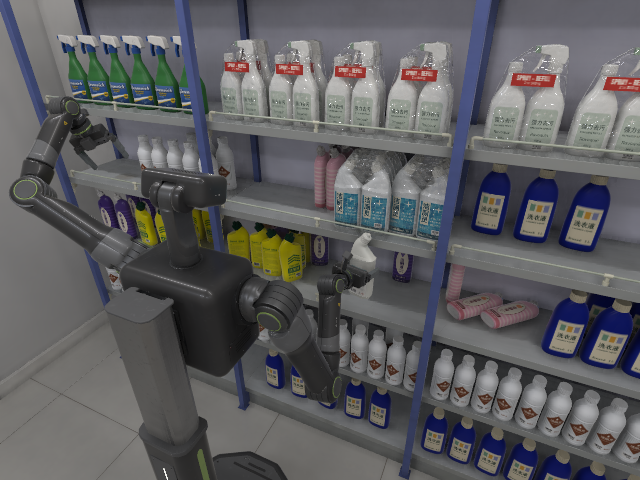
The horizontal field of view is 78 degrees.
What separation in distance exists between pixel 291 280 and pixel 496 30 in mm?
1176

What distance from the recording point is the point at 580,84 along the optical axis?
1.191 meters

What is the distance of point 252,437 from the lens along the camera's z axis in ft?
6.617

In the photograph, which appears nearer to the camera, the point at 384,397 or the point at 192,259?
the point at 192,259

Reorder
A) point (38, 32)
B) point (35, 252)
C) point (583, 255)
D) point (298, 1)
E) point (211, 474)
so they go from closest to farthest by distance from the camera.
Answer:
point (211, 474)
point (583, 255)
point (298, 1)
point (38, 32)
point (35, 252)

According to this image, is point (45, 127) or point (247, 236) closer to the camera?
point (45, 127)

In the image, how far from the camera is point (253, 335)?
1.058m

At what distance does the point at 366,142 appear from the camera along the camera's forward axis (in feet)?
3.989

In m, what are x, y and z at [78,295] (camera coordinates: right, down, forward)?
(-1.570, 0.361, 2.562)

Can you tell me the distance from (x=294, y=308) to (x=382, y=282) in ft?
2.831

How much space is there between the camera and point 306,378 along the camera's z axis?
1067 mm

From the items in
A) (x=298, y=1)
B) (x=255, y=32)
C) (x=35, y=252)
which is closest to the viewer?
(x=298, y=1)

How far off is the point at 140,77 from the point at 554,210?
1.582m

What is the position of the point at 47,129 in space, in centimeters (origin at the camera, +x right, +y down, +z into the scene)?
(-79.7, -32.3, 115.2)

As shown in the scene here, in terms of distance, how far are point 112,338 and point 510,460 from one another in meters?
2.424

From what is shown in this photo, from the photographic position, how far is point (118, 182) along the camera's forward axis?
1.856m

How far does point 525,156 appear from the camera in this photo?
1.049 metres

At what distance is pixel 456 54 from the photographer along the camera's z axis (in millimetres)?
1292

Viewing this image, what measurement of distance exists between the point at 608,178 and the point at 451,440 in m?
1.221

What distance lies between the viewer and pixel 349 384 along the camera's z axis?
6.146ft

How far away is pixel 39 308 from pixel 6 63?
1.345 m

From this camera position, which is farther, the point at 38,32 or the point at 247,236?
the point at 38,32

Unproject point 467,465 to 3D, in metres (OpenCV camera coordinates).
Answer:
(0.651, 0.996, 1.741)
